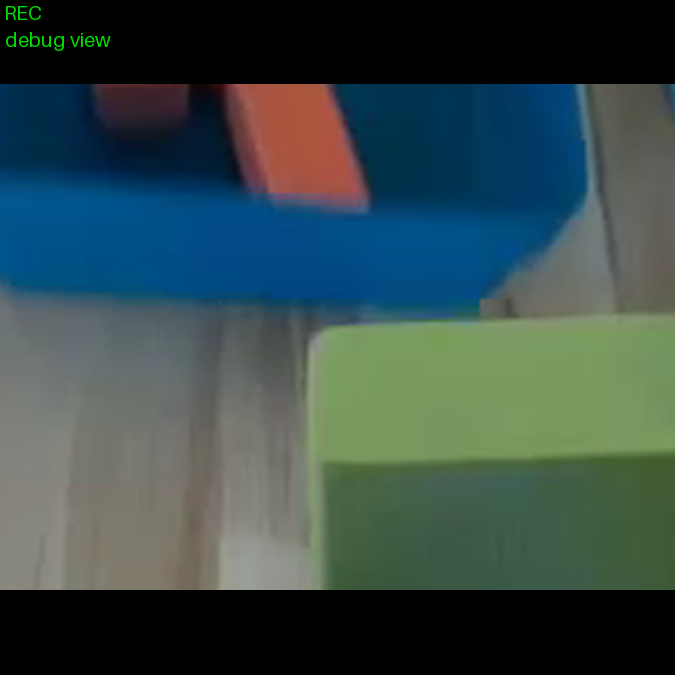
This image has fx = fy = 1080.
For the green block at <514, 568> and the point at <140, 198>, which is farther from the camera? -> point at <140, 198>
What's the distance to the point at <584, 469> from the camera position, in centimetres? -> 7.3
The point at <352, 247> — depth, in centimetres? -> 31.2
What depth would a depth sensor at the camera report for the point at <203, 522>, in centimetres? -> 31.6
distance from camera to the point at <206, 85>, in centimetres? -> 38.2
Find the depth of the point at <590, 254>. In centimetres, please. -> 38.1
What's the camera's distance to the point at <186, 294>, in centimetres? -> 34.1
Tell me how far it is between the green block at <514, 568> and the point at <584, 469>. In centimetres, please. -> 1.1
